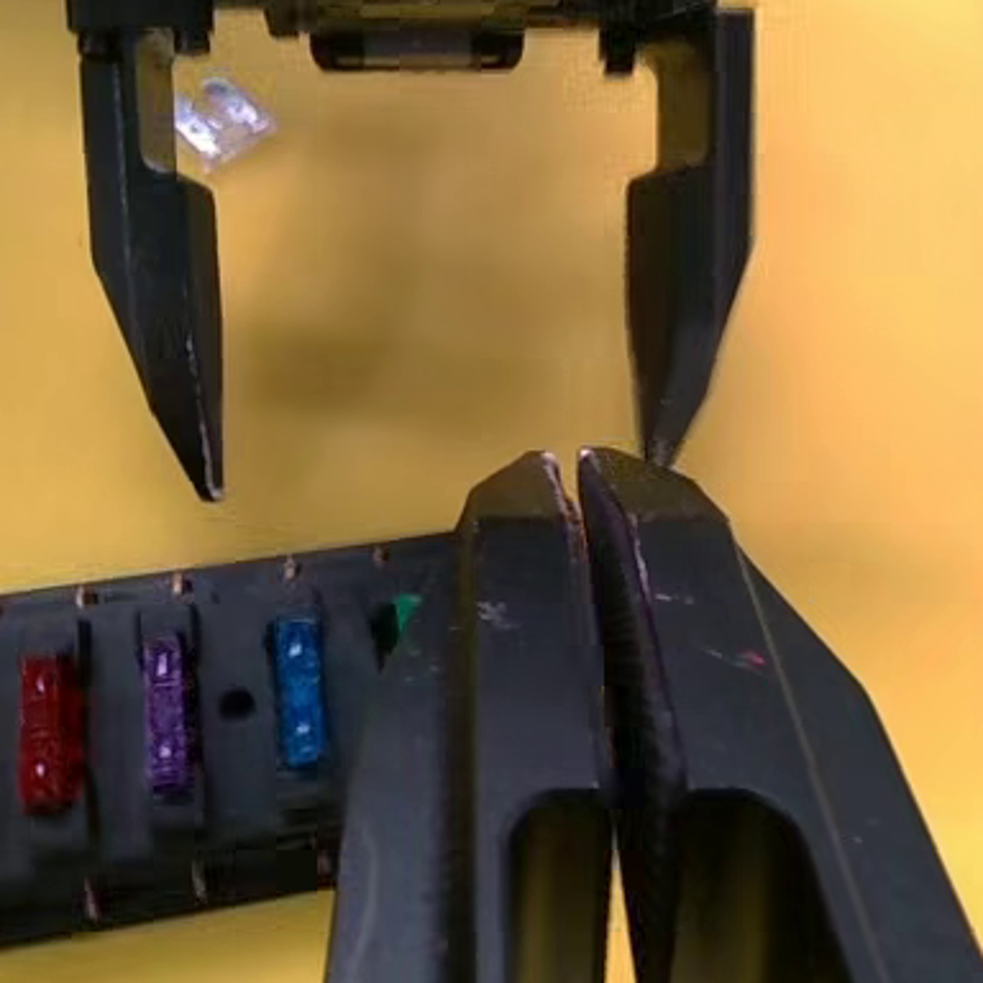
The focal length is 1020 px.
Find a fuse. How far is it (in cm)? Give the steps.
Pixel: (52, 695)
Opposite edges: (51, 659), (51, 812)
Size in the image = 812 - 659 = 153 px
Physical size ~ 1.9 cm
Depth = focal length * physical size / size in the image = 1020 * 1.9 / 153 = 12.7 cm
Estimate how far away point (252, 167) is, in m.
0.20
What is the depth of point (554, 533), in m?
0.08
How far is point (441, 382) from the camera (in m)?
0.18
